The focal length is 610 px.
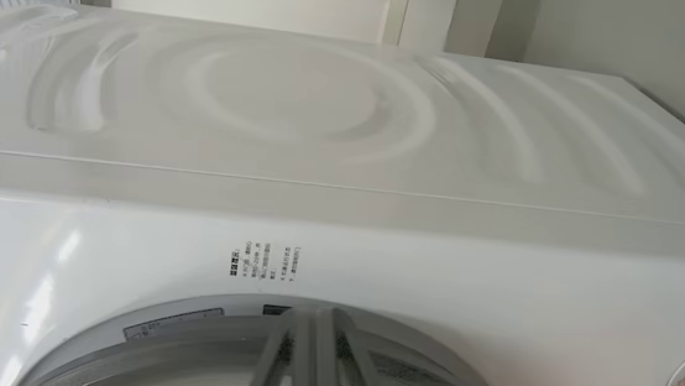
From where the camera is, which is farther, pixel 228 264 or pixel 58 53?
pixel 58 53

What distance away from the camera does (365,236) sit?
1.341ft

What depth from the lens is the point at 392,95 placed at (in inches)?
25.45

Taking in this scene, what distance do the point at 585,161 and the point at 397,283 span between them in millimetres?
244

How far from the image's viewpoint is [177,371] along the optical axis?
1.328 feet

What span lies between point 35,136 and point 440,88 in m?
0.42

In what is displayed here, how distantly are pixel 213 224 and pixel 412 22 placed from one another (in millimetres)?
1071

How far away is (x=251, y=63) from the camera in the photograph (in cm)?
66.6

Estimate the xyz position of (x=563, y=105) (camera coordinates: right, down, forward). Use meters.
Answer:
(0.239, -0.094, 0.700)

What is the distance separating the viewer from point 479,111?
643 mm

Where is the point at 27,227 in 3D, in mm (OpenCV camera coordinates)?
(-210, 21, 386)

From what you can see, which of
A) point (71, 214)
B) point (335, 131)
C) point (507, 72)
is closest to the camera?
point (71, 214)

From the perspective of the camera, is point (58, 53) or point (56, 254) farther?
point (58, 53)

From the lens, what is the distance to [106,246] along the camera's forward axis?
1.304 ft

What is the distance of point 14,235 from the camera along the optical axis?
38.9 cm

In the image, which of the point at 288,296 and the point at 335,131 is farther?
the point at 335,131

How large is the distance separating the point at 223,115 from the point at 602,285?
1.088 feet

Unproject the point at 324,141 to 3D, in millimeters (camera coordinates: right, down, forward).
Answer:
(-17, -43, 515)

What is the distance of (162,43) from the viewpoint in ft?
2.24

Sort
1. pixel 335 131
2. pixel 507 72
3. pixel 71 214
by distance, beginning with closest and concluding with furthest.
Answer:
pixel 71 214 → pixel 335 131 → pixel 507 72

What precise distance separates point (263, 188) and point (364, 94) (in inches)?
9.36

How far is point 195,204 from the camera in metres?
0.40

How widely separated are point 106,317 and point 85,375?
0.04m
